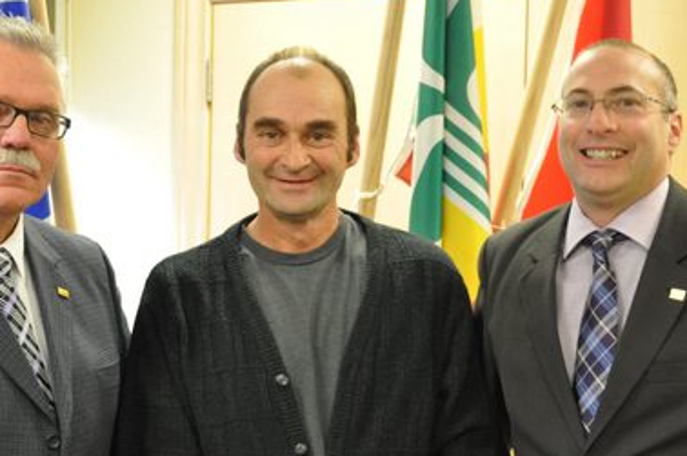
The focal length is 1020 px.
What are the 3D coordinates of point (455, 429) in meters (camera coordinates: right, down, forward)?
(0.19, 0.34, 1.72)

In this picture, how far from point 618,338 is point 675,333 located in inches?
3.4

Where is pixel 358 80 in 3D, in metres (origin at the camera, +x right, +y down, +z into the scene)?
(0.05, -0.47, 3.28)

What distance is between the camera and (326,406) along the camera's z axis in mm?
1667

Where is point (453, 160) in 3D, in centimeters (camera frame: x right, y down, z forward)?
(27, -16, 251)

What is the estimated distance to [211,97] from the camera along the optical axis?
134 inches

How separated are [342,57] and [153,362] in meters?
1.79

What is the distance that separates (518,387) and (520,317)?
0.41 ft

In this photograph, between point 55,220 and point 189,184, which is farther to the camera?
point 189,184

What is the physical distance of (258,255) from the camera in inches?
69.6

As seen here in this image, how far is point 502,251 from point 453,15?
828mm

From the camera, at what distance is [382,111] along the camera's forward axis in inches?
92.4

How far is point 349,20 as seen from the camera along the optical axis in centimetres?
327

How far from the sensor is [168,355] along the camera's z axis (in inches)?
66.7

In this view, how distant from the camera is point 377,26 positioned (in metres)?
3.25

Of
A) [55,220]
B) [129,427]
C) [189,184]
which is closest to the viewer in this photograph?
[129,427]

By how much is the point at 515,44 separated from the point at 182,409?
1844 mm

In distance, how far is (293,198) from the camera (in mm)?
1710

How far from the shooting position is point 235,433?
1.64 metres

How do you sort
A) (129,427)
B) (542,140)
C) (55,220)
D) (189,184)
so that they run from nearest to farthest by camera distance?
(129,427) < (55,220) < (542,140) < (189,184)

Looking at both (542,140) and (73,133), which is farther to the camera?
(73,133)

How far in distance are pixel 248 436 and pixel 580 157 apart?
731 mm
